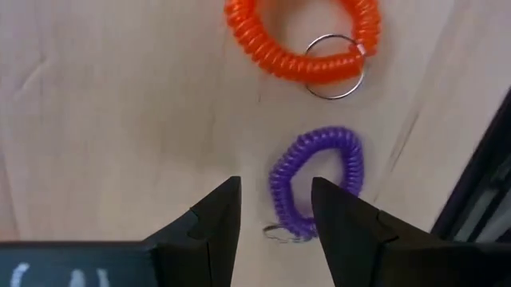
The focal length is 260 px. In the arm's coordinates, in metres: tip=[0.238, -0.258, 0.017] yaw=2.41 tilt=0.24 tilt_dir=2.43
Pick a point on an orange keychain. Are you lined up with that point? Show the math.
Orange keychain: pixel (306, 68)
Spot straight below the gripper: (273, 179)
Gap right in the image ≈ 0.010 m
Gap up in the image ≈ 0.049 m
Image right, in the arm's axes = (cos(yaw), sin(yaw)) = (cos(2.41), sin(2.41)) = (-0.744, 0.668)
Image up, in the arm's axes = (-sin(yaw), cos(yaw)) = (-0.668, -0.744)
Move = gap right × image right + gap up × image up = 0.010 × (-0.744, 0.668) + 0.049 × (-0.668, -0.744) = (-0.040, -0.030) m
Goal = tip + move = (0.238, -0.258) + (-0.040, -0.030) = (0.198, -0.288) m
Length of the move = √((-0.040)² + (-0.030)²) = 0.050 m
Lined up (within 0.02 m)? 0.050 ≥ 0.02, so no
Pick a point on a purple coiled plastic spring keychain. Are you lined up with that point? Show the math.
Purple coiled plastic spring keychain: pixel (327, 138)
Spot straight below the gripper: (273, 179)
Gap right in the image ≈ 0.024 m
Gap up in the image ≈ 0.018 m
Image right, in the arm's axes = (cos(yaw), sin(yaw)) = (cos(2.41), sin(2.41)) = (-0.744, 0.668)
Image up, in the arm's axes = (-sin(yaw), cos(yaw)) = (-0.668, -0.744)
Move = gap right × image right + gap up × image up = 0.024 × (-0.744, 0.668) + 0.018 × (-0.668, -0.744) = (-0.030, 0.003) m
Goal = tip + move = (0.238, -0.258) + (-0.030, 0.003) = (0.208, -0.255) m
Length of the move = √((-0.030)² + 0.003²) = 0.030 m
Lined up (within 0.02 m)? 0.030 ≥ 0.02, so no
